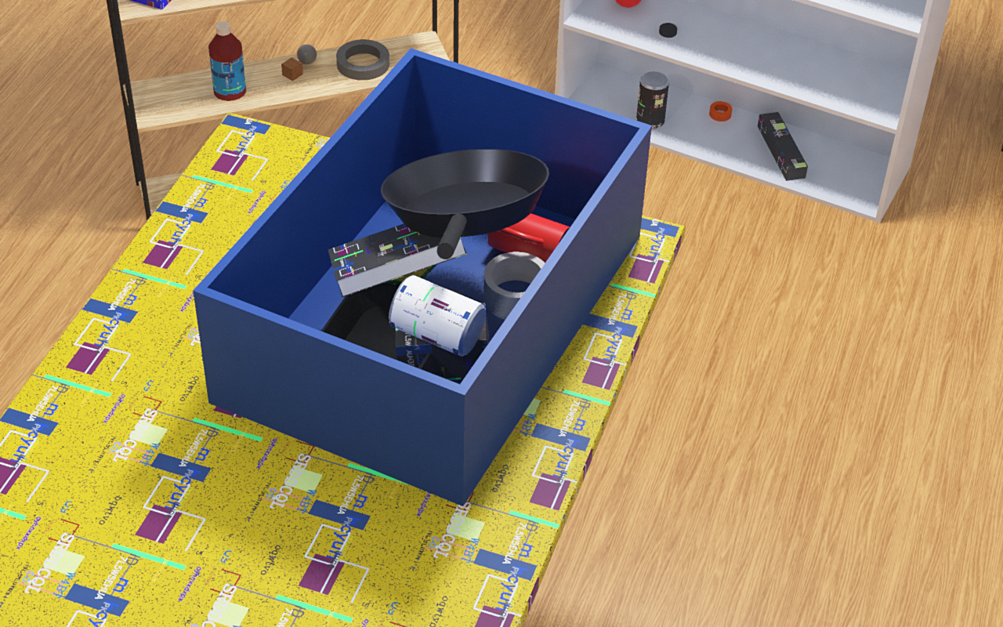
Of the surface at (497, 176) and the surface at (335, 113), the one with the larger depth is the surface at (335, 113).
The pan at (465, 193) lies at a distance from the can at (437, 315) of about thirty-two centimetres.
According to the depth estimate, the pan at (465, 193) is two hundred fifty-four centimetres from the camera.
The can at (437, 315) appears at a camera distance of two hundred twenty-seven centimetres.
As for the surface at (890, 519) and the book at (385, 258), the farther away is the surface at (890, 519).
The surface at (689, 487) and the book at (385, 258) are one hundred ten centimetres apart.
